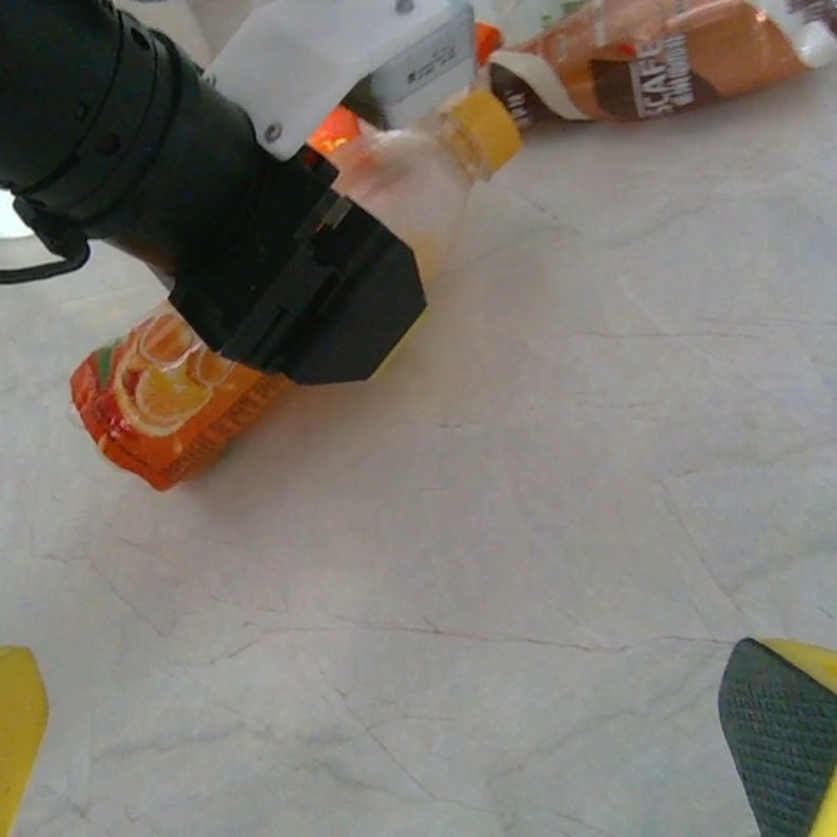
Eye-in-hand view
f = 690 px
Operator: If someone behind the camera can't find the yellow cap near (485,128), should I say check to the right or left of the orange label near (173,398)?
Robot: right
Operator: Which side edge of the image is the orange label near (173,398) not nearer to than the yellow cap near (485,128), right or left?
Robot: right
Operator: Which side, right or left, should the arm veer to avoid clipping the brown bottle near (660,60)?
Robot: left
Operator: If you slide a sheet of paper down over the printed photo from its top edge, which of the orange label near (173,398) or the brown bottle near (660,60) gets hidden first?
Robot: the brown bottle
